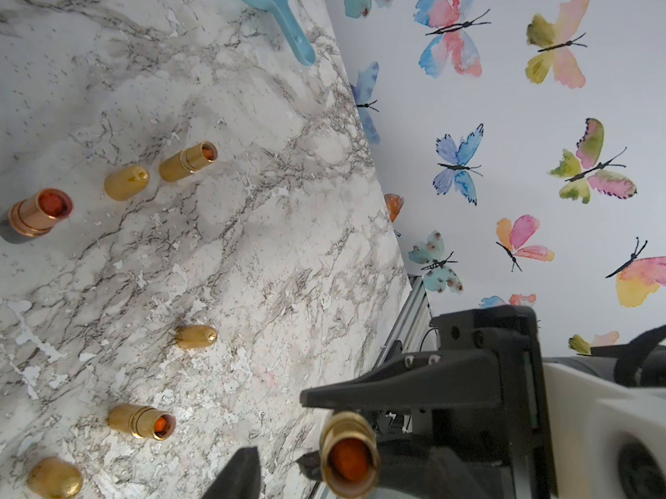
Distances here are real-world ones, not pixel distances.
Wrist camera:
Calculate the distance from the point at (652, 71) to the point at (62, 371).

77.4 centimetres

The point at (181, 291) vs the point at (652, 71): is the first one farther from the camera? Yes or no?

no

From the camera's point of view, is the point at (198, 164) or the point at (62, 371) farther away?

the point at (198, 164)

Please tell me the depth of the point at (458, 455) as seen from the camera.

14.5 centimetres

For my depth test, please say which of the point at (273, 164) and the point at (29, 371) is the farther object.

the point at (273, 164)

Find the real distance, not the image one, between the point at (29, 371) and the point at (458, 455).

25.3 centimetres

